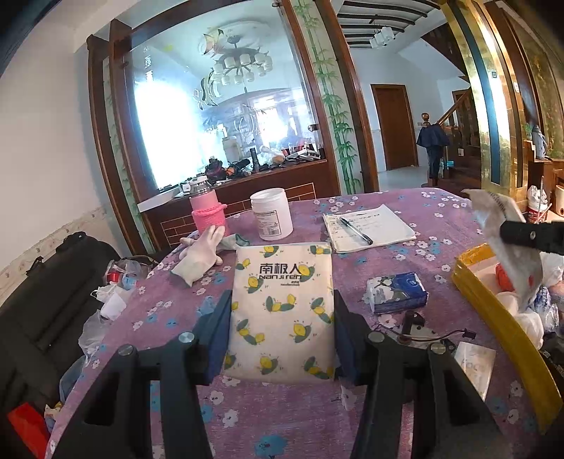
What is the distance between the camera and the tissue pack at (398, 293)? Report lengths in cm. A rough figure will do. approx. 23 cm
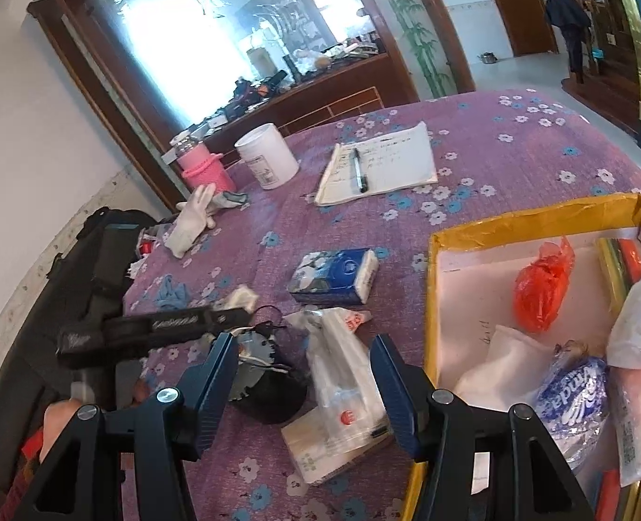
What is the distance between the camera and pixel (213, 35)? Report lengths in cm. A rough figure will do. approx. 103 cm
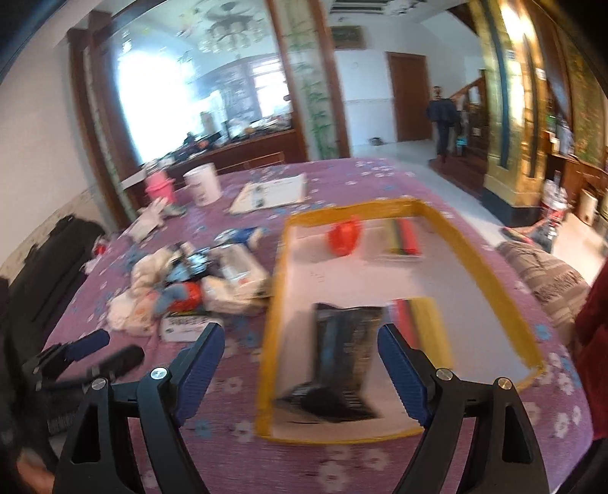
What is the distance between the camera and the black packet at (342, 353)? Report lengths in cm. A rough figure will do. approx. 17 cm
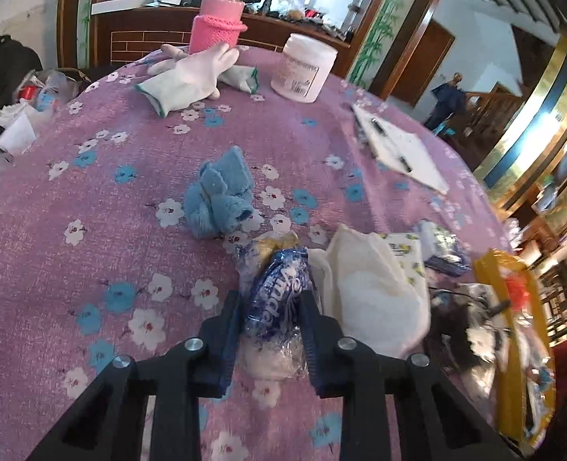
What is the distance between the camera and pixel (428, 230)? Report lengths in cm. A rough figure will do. approx. 23 cm
